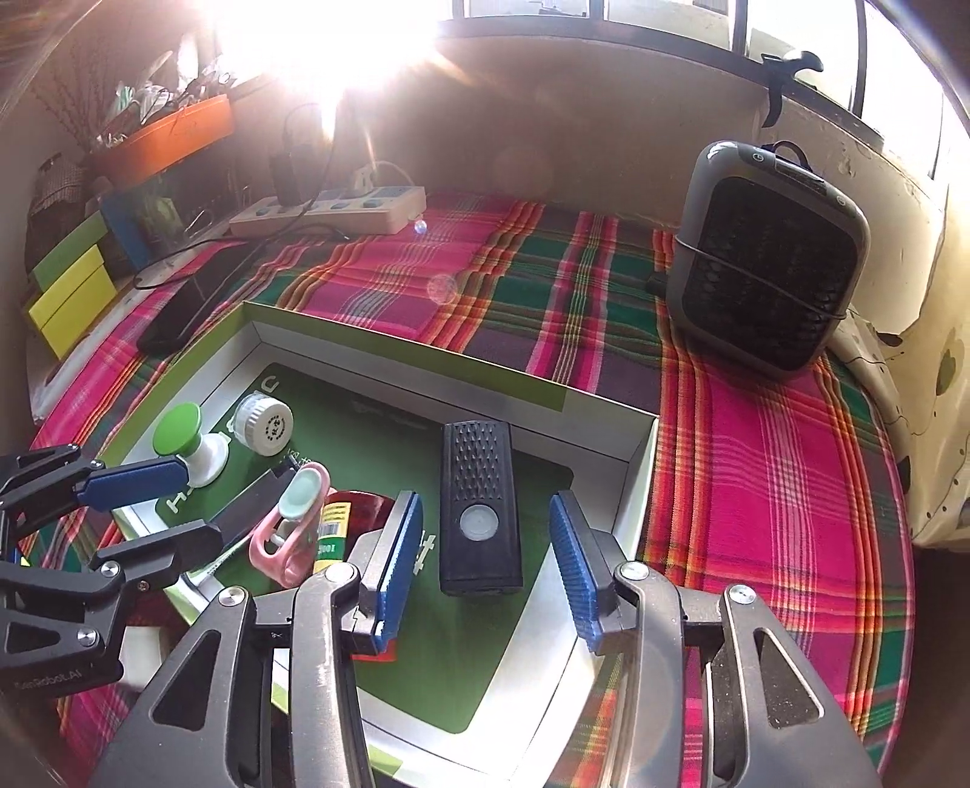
Query: Which direction, right or left, gets the black remote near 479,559 over to the plaid cloth near 776,491?
Result: Right
Query: The round button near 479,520 is the destination. Which way should the plaid cloth near 776,491 be pushed: left or right?
Result: Left
Query: is the black remote more than 10 millimetres across
Answer yes or no.
Result: Yes
